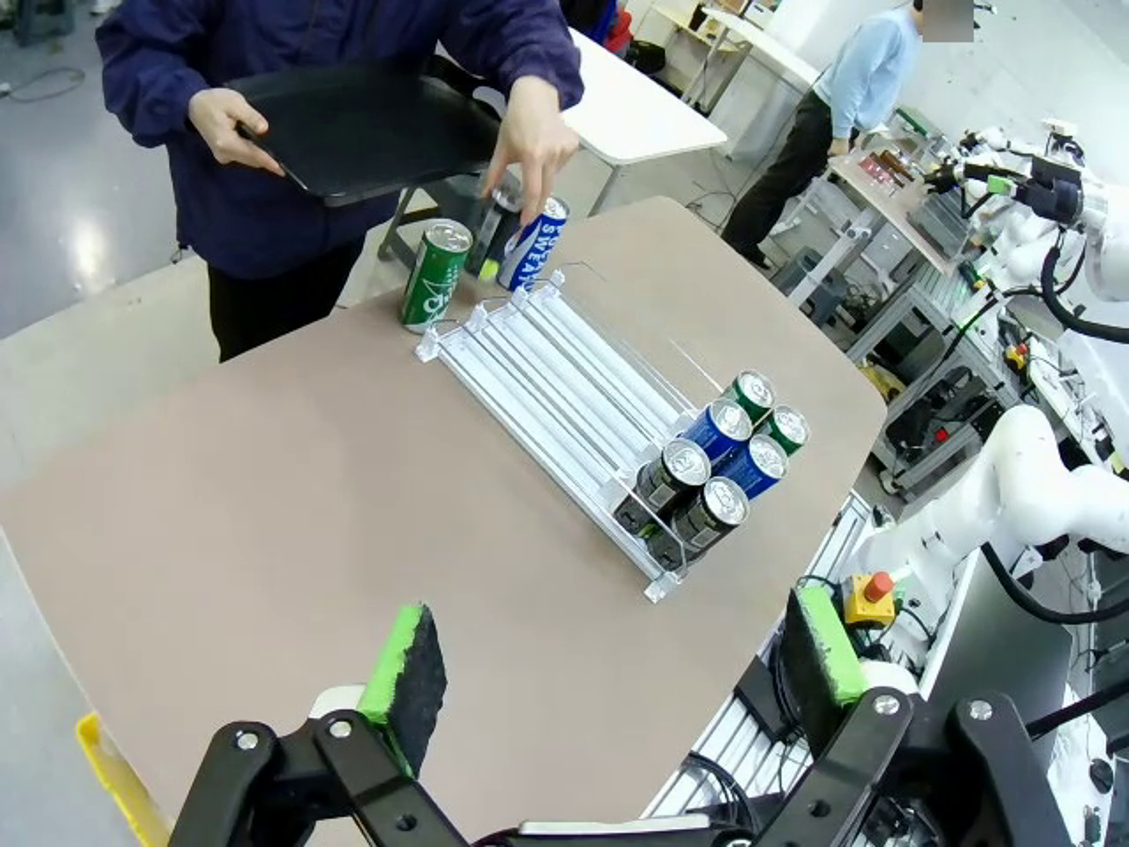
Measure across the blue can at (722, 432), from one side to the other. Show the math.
True size: about 4.8 cm
Edges: (702, 412), (736, 446)
Size in pixels = sqrt((736 - 702)^2 + (446 - 412)^2) = 48 px
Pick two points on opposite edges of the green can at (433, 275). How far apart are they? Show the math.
True size: about 4.9 cm
Edges: (413, 268), (456, 284)
Size in pixels = sqrt((456 - 413)^2 + (284 - 268)^2) = 46 px
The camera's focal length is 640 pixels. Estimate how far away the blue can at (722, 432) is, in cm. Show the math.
Distance = focal length * true size / size in pixels = 640 * 4.8 / 48 = 64.0 cm
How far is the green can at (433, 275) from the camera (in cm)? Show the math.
Distance = focal length * true size / size in pixels = 640 * 4.9 / 46 = 68.2 cm
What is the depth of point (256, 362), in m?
0.605
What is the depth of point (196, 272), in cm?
173.1
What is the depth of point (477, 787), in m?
0.468
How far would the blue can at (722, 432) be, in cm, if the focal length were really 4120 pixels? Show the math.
Distance = focal length * true size / size in pixels = 4120 * 4.8 / 48 = 412.0 cm
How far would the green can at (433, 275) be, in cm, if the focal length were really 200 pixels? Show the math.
Distance = focal length * true size / size in pixels = 200 * 4.9 / 46 = 21.3 cm
